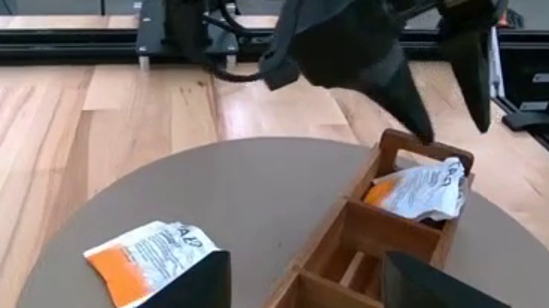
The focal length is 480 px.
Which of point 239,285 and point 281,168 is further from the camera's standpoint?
point 281,168

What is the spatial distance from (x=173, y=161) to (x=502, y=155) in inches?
12.84

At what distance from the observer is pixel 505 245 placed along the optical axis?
0.371 metres

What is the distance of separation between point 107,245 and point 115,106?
0.223m

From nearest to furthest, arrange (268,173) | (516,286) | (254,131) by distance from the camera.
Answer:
(516,286), (268,173), (254,131)

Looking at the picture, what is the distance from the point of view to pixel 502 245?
0.371m

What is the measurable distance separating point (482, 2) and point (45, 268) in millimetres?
309

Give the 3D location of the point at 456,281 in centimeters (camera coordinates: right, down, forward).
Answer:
(3.3, 2.3, 8.5)

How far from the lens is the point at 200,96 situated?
0.550m

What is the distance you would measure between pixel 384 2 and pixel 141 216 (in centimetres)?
23.9

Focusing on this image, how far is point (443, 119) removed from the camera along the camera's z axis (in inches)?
21.44

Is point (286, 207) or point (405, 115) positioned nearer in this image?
point (405, 115)

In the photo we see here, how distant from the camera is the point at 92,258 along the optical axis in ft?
1.057

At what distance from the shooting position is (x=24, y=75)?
1.845ft

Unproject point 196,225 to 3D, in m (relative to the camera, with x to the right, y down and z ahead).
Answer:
(-0.059, 0.055, 0.364)

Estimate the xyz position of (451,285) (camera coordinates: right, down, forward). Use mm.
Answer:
(31, 23, 83)

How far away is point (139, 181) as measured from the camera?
1.328 feet

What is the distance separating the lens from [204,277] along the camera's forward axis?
0.088 m

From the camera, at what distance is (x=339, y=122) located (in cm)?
52.0

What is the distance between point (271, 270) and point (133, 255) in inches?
3.78

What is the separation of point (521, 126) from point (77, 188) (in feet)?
1.497

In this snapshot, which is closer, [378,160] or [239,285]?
[239,285]

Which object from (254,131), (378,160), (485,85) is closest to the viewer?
(485,85)
